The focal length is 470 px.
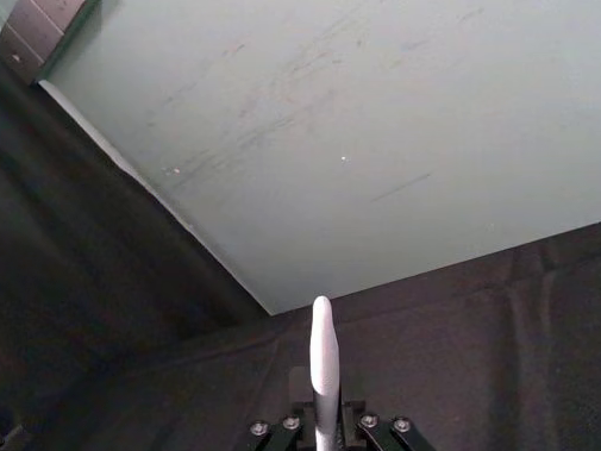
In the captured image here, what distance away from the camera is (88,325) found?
934mm

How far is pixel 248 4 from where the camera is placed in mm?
658

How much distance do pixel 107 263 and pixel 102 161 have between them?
0.678ft

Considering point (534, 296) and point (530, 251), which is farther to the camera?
point (530, 251)

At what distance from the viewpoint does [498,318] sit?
1.174 ft

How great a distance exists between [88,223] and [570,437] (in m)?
0.879

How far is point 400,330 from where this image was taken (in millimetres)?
418

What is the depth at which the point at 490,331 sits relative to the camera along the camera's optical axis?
13.94 inches

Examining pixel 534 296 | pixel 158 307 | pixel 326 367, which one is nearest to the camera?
pixel 326 367

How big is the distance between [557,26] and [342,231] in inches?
18.32

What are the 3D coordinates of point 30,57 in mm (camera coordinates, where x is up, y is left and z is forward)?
(301, 484, 814)

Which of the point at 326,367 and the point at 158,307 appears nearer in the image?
the point at 326,367

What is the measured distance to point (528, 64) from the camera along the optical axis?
58.5cm

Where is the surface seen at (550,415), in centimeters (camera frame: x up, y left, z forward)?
(-11.3, -14.8, 28.3)

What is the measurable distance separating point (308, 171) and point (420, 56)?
10.75 inches

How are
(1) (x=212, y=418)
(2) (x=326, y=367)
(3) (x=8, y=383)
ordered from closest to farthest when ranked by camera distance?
(2) (x=326, y=367)
(1) (x=212, y=418)
(3) (x=8, y=383)

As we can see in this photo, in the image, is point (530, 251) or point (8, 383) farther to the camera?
point (8, 383)

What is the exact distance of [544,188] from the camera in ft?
2.243

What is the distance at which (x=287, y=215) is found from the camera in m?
0.894

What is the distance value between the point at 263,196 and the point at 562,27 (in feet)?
1.768

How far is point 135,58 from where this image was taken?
786 millimetres

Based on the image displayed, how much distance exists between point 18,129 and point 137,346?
0.489m

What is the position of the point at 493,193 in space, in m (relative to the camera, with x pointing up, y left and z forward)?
(0.050, -0.294, 0.717)
